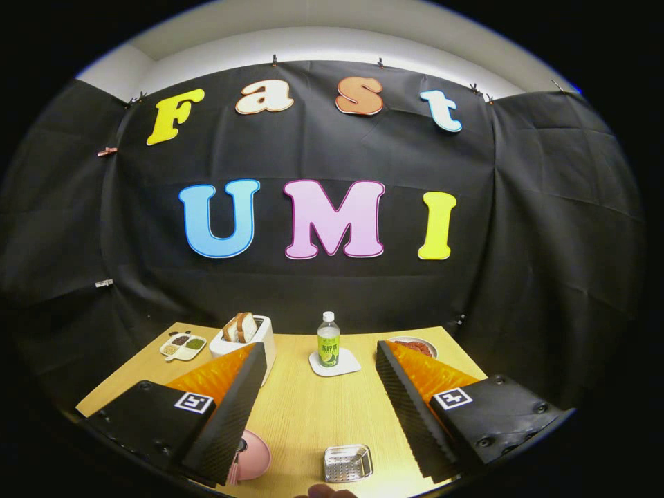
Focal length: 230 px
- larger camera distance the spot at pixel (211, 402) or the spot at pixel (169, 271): The spot at pixel (169, 271)
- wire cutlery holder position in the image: Not in the image
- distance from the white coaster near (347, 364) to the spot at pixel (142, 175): 118.3 cm
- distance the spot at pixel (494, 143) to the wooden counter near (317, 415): 136.7 cm
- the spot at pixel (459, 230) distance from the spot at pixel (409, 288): 34.5 cm
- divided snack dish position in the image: (183, 346)
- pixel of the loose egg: Not in view
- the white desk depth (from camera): White desk not found
